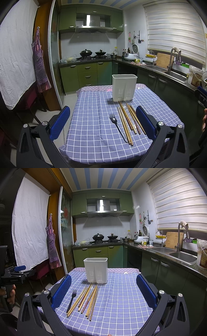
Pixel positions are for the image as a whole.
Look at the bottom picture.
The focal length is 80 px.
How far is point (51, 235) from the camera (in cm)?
121.4
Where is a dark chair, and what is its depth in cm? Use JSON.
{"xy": [42, 271], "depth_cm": 118.0}
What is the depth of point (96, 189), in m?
1.733
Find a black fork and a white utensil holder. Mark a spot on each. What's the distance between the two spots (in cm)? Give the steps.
Black fork: pixel (71, 299), depth ~ 34.8 cm
White utensil holder: pixel (95, 270), depth ~ 48.3 cm
Difference across the image ~ 18.9 cm
Depth difference = 48.3 - 34.8 = 13.5 cm
Distance = sqrt(difference across the image**2 + depth difference**2) = sqrt(18.9**2 + 13.5**2) = 23.2 cm
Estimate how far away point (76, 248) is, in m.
1.916
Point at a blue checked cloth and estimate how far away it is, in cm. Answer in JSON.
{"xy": [123, 297], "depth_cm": 35.5}
